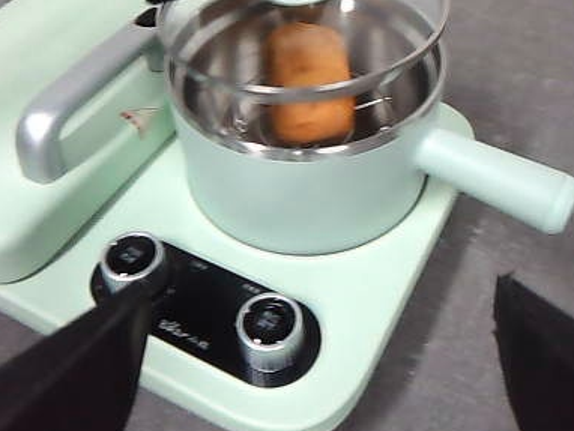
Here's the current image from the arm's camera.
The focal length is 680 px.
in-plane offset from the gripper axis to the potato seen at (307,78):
Left 0.7 centimeters, then down 3.1 centimeters.
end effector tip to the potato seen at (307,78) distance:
25.4 centimeters.
